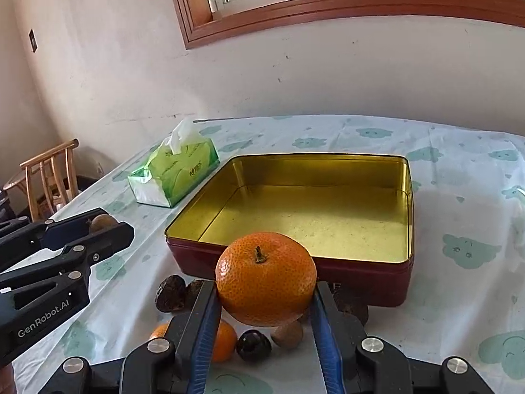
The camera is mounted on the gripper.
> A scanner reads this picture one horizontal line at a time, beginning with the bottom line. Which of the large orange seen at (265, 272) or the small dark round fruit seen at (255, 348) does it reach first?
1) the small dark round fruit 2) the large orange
1) the small dark round fruit
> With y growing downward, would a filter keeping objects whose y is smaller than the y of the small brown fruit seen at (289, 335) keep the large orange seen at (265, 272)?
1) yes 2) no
1) yes
